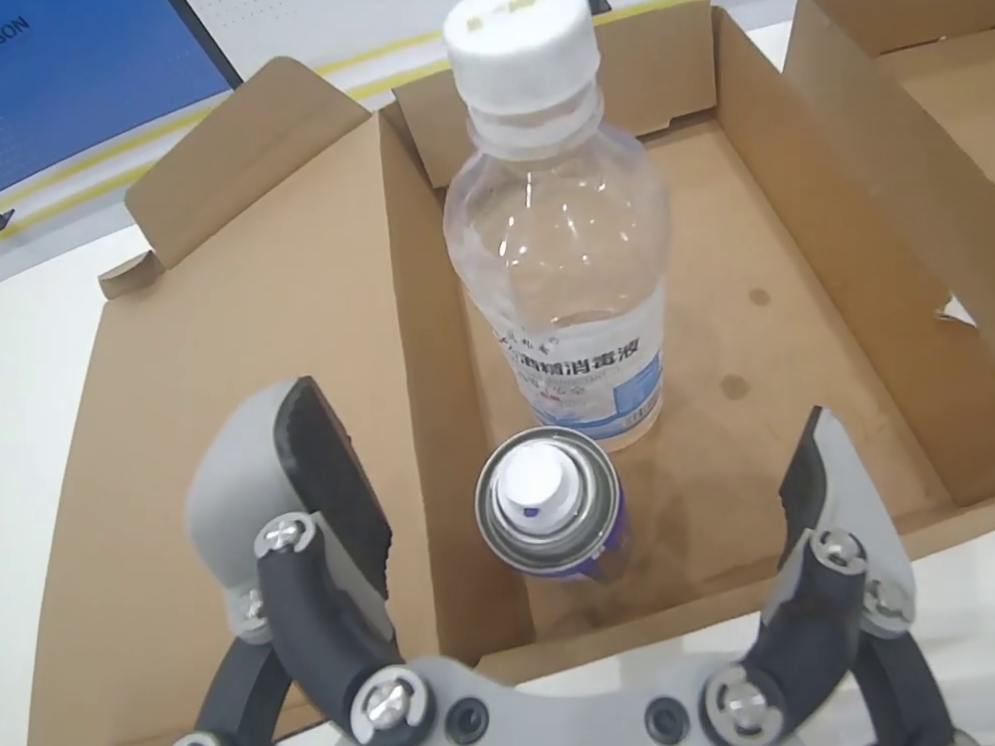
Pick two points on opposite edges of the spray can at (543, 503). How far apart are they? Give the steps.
Physical size ≈ 4.3 cm
Edges: (474, 503), (623, 503)
Size in the image = 623 − 474 = 149 px
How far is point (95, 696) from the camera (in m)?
0.20
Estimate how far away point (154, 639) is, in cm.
19.9
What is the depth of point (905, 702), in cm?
6.9
